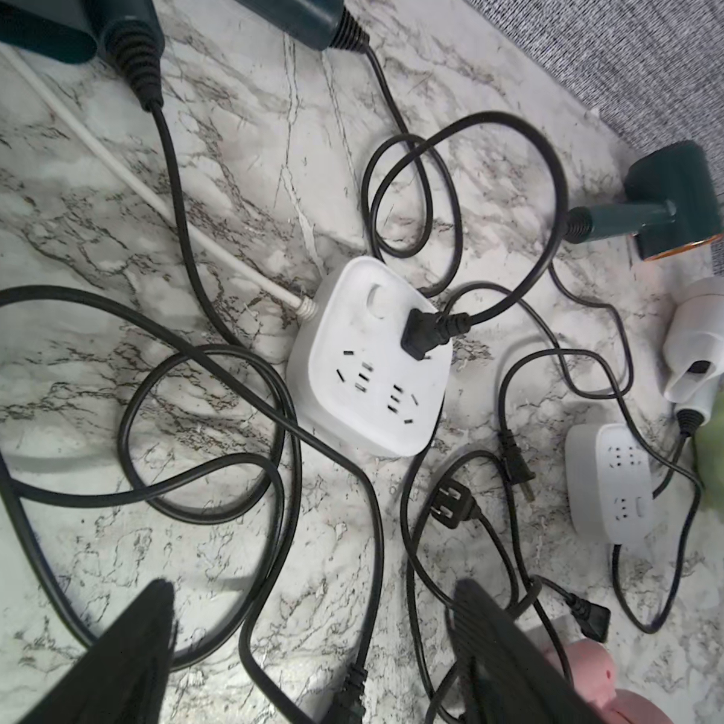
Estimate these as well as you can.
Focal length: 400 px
Between the white power strip near x=367, y=393 and the black plug near x=432, y=327, the end-of-arm tool is nearest to the white power strip.
